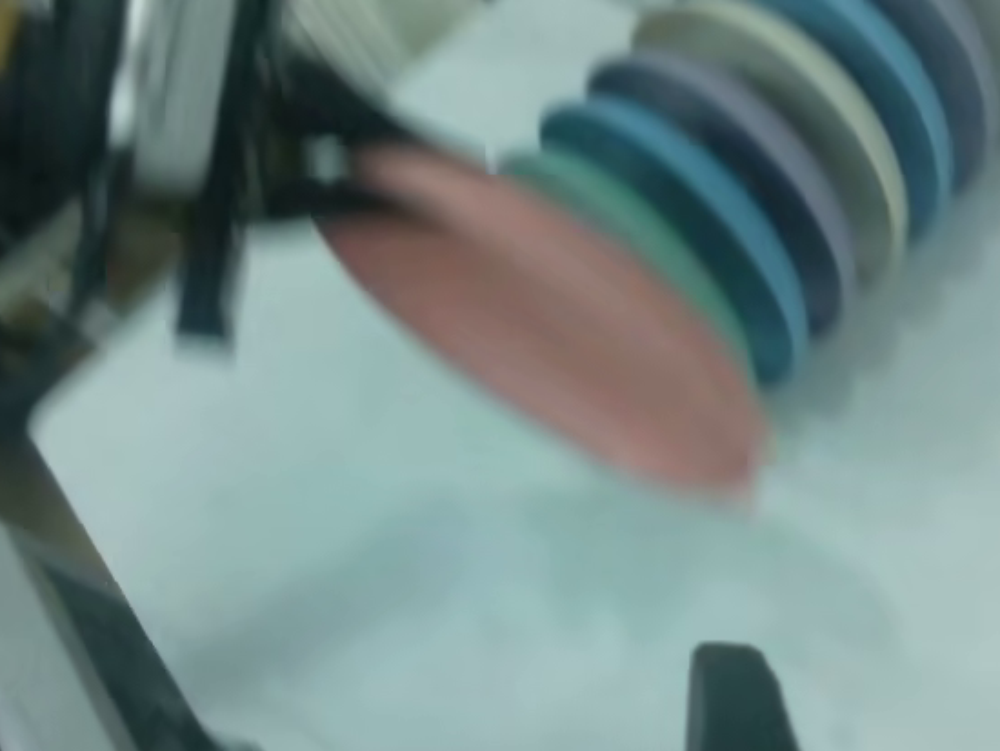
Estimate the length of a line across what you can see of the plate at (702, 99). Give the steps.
Actual span ≈ 14.9 cm
Edge pixels: (640, 54), (851, 284)
Span in pixels = √((851 − 640)² + (284 − 54)²) = 312 px
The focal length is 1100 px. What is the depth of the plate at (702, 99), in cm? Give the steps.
Distance = focal length × actual span ÷ span in pixels = 1100 × 14.9 ÷ 312 = 52.5 cm
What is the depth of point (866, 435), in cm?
60.6
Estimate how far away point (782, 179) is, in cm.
49.6
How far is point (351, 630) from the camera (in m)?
0.697
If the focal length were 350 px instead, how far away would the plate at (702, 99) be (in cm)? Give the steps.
Distance = focal length × actual span ÷ span in pixels = 350 × 14.9 ÷ 312 = 16.7 cm
